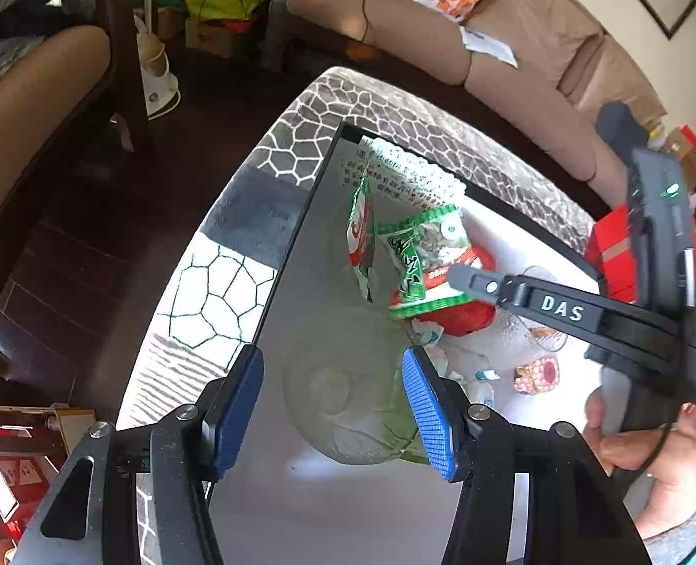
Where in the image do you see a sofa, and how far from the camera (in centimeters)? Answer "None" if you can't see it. [508, 71], 76 cm
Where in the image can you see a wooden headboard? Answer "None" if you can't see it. None
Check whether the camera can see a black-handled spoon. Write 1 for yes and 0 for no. 0
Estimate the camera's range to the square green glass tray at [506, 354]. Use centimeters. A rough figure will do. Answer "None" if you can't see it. None
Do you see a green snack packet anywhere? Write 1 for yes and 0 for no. 1
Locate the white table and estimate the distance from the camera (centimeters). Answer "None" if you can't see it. [314, 528], 20 cm
